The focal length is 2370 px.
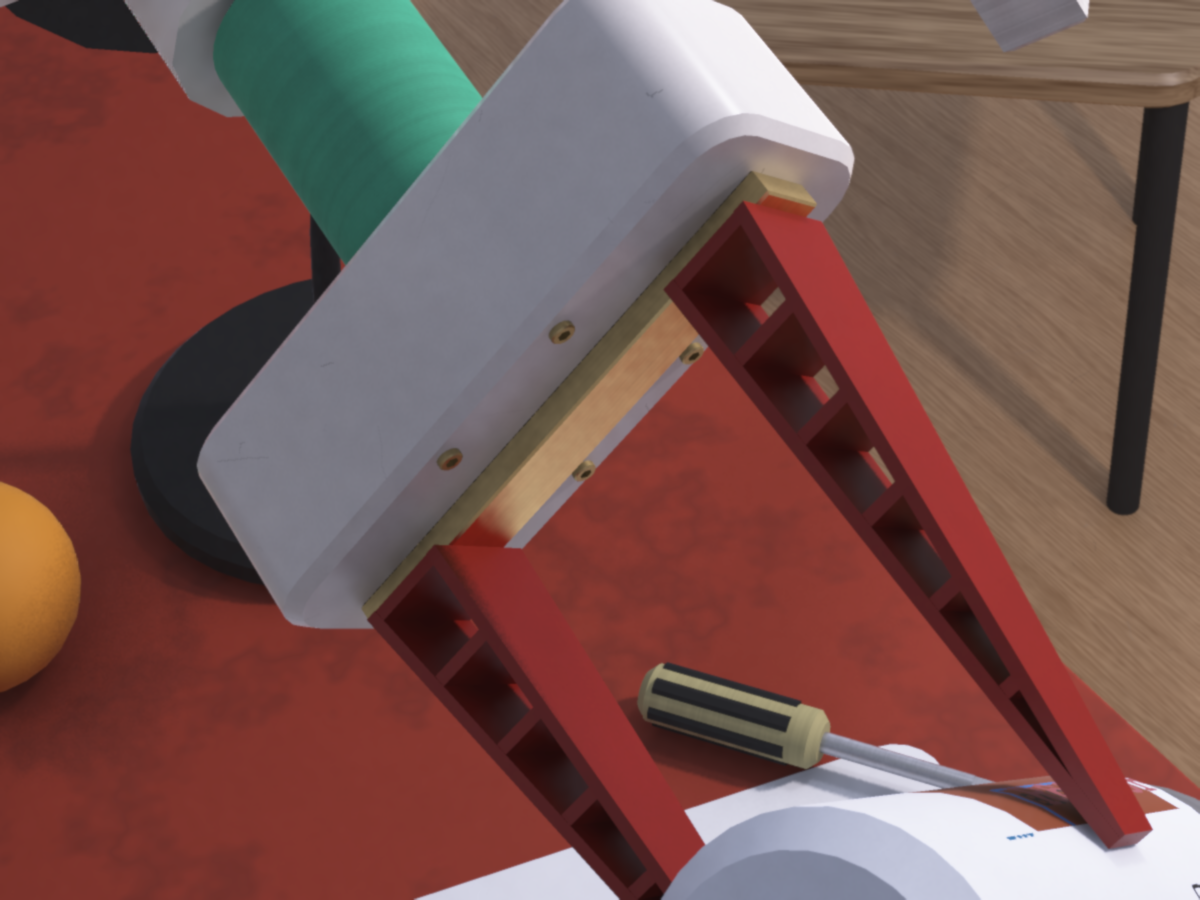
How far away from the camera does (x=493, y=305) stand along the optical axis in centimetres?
42.8

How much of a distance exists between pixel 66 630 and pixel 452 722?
13.3 cm

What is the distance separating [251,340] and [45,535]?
143 millimetres

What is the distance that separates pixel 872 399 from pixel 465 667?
0.322ft

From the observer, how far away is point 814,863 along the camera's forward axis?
34.5cm

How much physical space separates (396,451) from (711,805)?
33.7 cm

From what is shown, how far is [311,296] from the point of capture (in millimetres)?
909

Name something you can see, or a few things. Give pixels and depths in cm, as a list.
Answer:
- screwdriver (768, 725): 74.6 cm

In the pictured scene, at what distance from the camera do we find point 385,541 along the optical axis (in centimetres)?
45.4

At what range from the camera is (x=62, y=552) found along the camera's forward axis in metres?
0.784

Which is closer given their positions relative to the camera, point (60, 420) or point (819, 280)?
point (819, 280)

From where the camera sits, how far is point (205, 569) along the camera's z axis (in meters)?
0.837

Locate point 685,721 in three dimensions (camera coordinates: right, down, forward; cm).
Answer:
(2.7, 8.6, 75.6)

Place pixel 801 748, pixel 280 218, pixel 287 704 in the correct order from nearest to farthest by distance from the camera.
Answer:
pixel 801 748, pixel 287 704, pixel 280 218

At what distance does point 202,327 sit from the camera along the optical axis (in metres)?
0.906

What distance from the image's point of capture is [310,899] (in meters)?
0.736

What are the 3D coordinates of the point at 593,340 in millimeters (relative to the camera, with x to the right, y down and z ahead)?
(-1, -20, 438)

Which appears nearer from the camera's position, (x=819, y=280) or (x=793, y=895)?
(x=793, y=895)
